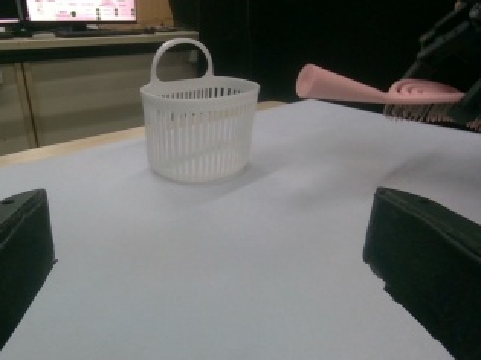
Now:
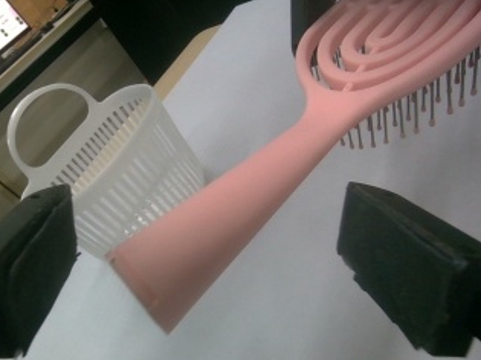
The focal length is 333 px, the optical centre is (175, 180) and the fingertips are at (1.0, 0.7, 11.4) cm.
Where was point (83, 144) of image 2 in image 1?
[188, 90]
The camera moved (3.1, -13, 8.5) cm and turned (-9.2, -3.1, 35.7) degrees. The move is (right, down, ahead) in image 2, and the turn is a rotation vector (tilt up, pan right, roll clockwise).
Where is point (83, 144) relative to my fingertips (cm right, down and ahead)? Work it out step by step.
Same point in image 1: (188, 90)
Lens distortion: small
With the camera's turn undone = (188, 90) rotated by (9.2, 3.1, -35.7) degrees = (131, 38)
Shift in y = 38 - 144 = -106 px
Pixels from centre = 38 - 180 = -142 px
Depth = (focal length * move down - pixels from centre * move ahead) / shift = (333 * (-13) - (-142) * 8.5) / (-106) = (-4329 - (-1207)) / (-106) = -3122 / (-106) = 29.5 cm
Right of the camera = (x - centre x) * depth / focal length = (83 - 175) * 29.5 / 333 = -8.2 cm
Down from the camera = (y - centre y) * depth / focal length = (144 - 180) * 29.5 / 333 = -3.2 cm
From the fingertips = (right, down, depth) - fingertips = (-8.2, -3.2, 29.5) - (1.0, 0.7, 11.4) = (-9.2, -3.9, 18.1) cm
If I closed now, would that point be between the fingertips? no
